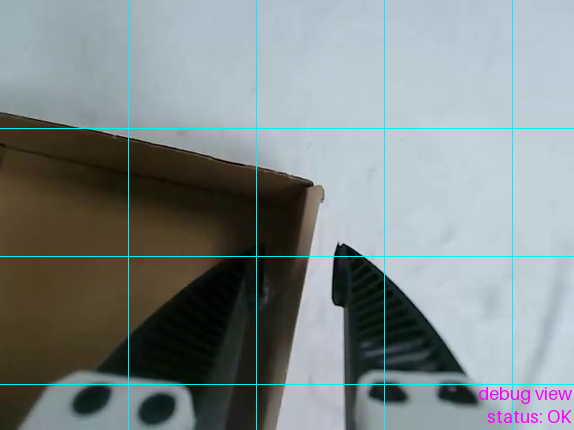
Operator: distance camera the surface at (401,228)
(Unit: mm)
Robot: 204 mm
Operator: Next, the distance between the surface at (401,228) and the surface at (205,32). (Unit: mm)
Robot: 152 mm
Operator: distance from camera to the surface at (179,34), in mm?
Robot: 225 mm
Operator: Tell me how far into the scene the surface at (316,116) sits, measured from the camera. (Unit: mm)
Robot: 216 mm
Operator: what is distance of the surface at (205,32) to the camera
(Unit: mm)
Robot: 226 mm
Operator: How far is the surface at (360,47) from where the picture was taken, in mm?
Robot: 227 mm
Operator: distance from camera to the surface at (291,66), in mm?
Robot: 223 mm
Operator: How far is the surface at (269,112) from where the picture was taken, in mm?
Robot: 216 mm
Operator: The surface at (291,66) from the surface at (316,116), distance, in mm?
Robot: 33 mm
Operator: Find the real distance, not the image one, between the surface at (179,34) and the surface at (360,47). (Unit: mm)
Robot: 100 mm
